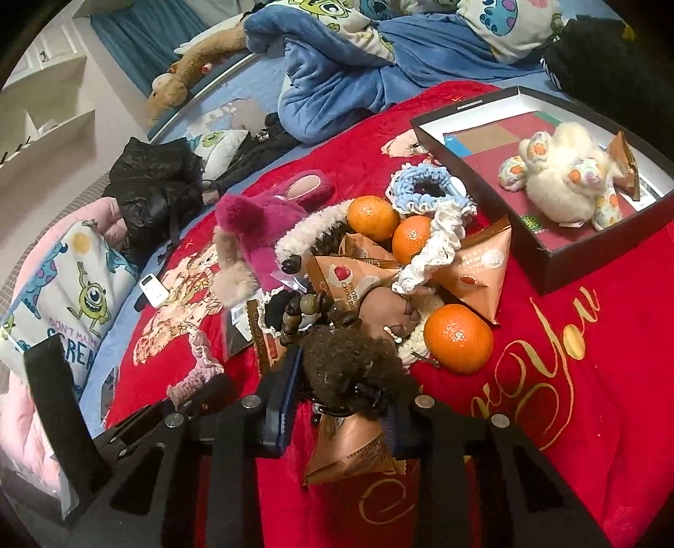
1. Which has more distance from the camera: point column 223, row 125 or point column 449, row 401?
Point column 223, row 125, I'd say.
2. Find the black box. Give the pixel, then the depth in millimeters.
column 543, row 261, 106 millimeters
